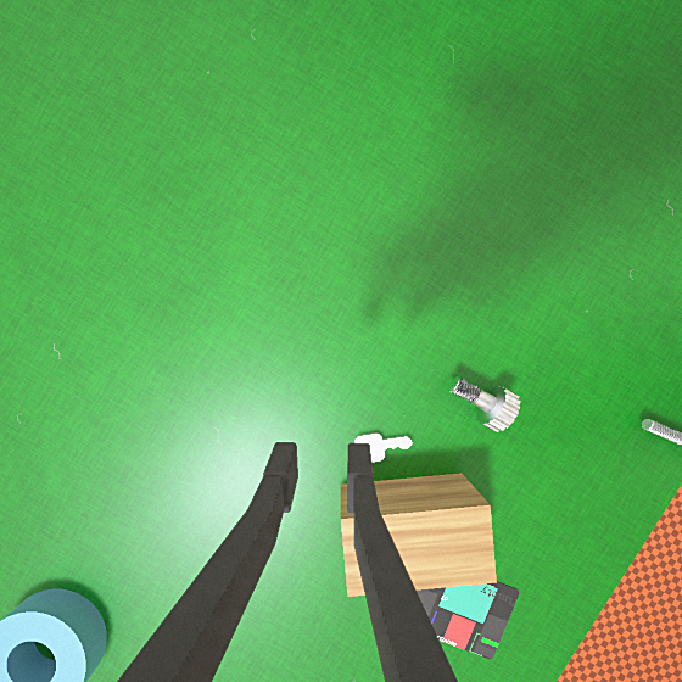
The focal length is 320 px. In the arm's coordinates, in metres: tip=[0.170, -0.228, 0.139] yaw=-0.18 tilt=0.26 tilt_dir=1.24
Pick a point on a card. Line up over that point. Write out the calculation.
Card: at (470, 615)
Where the gripper would land: (330, 399)
Error right in the picture ~ 0.099 m
Error up in the picture ~ -0.155 m
Picture right, in the arm's axes = (cos(yaw), sin(yaw)) = (cos(-0.18), sin(-0.18)) = (0.984, -0.179)
Picture up, in the arm's axes = (-sin(yaw), cos(yaw)) = (0.179, 0.984)
Move = error right * picture right + error up * picture up = 0.099 * (0.984, -0.179) + (-0.155) * (0.179, 0.984) = (0.070, -0.170) m
Target = tip + move = (0.170, -0.228) + (0.070, -0.170) = (0.240, -0.398) m
Length of the move = sqrt(0.070**2 + (-0.170)**2) = 0.184 m
Lined up already (within 0.02 m)? 0.184 >= 0.02, so no
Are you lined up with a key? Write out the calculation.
Key: at (381, 443)
Where the gripper would land: (330, 399)
Error right in the picture ~ 0.036 m
Error up in the picture ~ -0.031 m
Picture right, in the arm's axes = (cos(yaw), sin(yaw)) = (cos(-0.18), sin(-0.18)) = (0.984, -0.179)
Picture up, in the arm's axes = (-sin(yaw), cos(yaw)) = (0.179, 0.984)
Move = error right * picture right + error up * picture up = 0.036 * (0.984, -0.179) + (-0.031) * (0.179, 0.984) = (0.030, -0.037) m
Target = tip + move = (0.170, -0.228) + (0.030, -0.037) = (0.200, -0.265) m
Length of the move = sqrt(0.030**2 + (-0.037)**2) = 0.048 m
Lined up (within 0.02 m)? 0.048 >= 0.02, so no
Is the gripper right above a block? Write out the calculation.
Block: at (430, 531)
Where the gripper would land: (330, 399)
Error right in the picture ~ 0.058 m
Error up in the picture ~ -0.068 m
Picture right, in the arm's axes = (cos(yaw), sin(yaw)) = (cos(-0.18), sin(-0.18)) = (0.984, -0.179)
Picture up, in the arm's axes = (-sin(yaw), cos(yaw)) = (0.179, 0.984)
Move = error right * picture right + error up * picture up = 0.058 * (0.984, -0.179) + (-0.068) * (0.179, 0.984) = (0.045, -0.077) m
Target = tip + move = (0.170, -0.228) + (0.045, -0.077) = (0.215, -0.305) m
Length of the move = sqrt(0.045**2 + (-0.077)**2) = 0.089 m
Lined up (within 0.02 m)? 0.089 >= 0.02, so no
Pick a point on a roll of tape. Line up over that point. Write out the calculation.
Roll of tape: at (56, 629)
Where the gripper would land: (330, 399)
Error right in the picture ~ -0.176 m
Error up in the picture ~ -0.144 m
Picture right, in the arm's axes = (cos(yaw), sin(yaw)) = (cos(-0.18), sin(-0.18)) = (0.984, -0.179)
Picture up, in the arm's axes = (-sin(yaw), cos(yaw)) = (0.179, 0.984)
Move = error right * picture right + error up * picture up = -0.176 * (0.984, -0.179) + (-0.144) * (0.179, 0.984) = (-0.199, -0.110) m
Target = tip + move = (0.170, -0.228) + (-0.199, -0.110) = (-0.029, -0.338) m
Length of the move = sqrt((-0.199)**2 + (-0.110)**2) = 0.227 m
Lined up already (within 0.02 m)? 0.227 >= 0.02, so no
